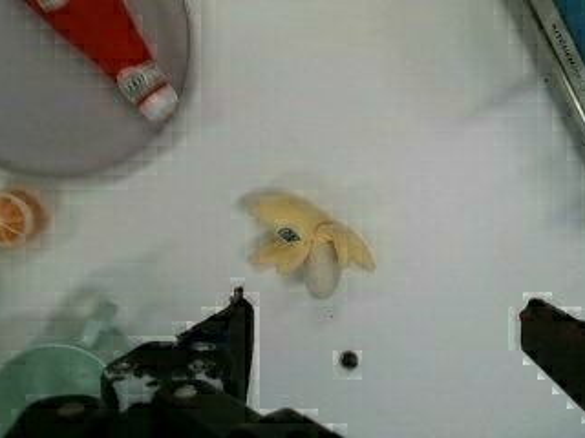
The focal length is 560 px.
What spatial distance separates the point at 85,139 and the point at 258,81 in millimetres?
166

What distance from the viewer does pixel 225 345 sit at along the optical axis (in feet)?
0.401

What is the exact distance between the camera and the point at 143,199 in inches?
20.35

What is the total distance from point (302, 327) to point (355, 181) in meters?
0.146

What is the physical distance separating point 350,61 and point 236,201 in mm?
173

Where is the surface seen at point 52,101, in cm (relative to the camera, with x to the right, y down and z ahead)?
(-20.7, -10.1, 47.9)

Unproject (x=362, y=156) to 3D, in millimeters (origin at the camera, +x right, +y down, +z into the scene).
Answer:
(67, -60, 539)

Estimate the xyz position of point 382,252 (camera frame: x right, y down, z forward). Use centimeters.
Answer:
(8.4, 3.1, 52.9)

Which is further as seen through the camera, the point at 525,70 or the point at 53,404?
the point at 525,70

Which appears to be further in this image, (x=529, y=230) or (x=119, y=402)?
(x=529, y=230)

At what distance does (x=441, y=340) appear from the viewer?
52.5 centimetres

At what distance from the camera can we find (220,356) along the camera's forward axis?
117 mm

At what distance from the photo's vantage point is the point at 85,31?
0.444 meters

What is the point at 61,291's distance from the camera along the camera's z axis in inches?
20.30

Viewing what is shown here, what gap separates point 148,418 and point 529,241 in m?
0.498

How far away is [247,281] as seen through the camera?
52.6cm

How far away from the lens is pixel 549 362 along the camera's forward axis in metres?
0.152

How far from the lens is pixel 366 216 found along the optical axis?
1.740 ft

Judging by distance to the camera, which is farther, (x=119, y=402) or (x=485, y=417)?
(x=485, y=417)

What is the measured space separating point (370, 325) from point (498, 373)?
123 millimetres
